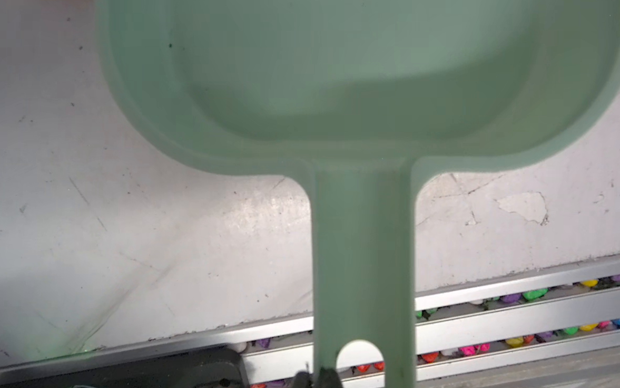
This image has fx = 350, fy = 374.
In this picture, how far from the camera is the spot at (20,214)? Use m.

0.178 m.

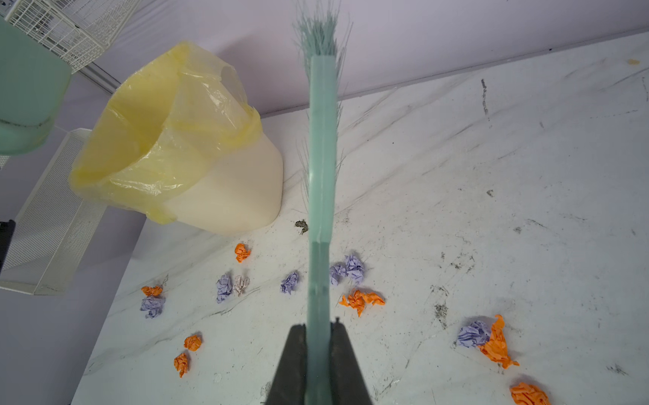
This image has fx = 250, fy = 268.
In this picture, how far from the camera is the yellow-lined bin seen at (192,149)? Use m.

0.314 m.

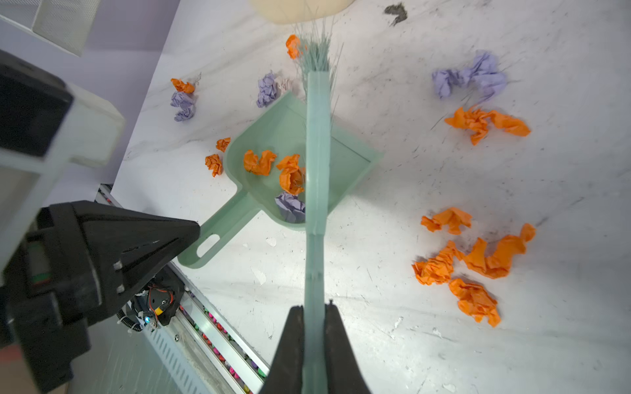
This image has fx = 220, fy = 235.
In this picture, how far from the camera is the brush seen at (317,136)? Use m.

0.093 m.

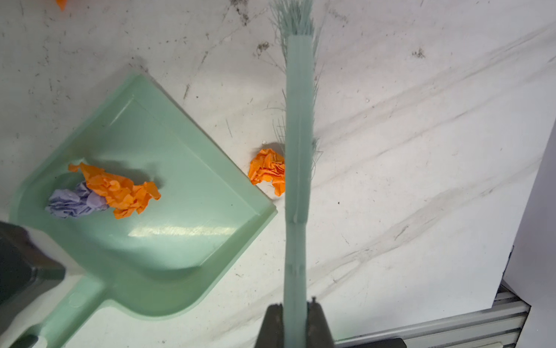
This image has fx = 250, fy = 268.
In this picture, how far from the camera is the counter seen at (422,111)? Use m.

0.231 m.

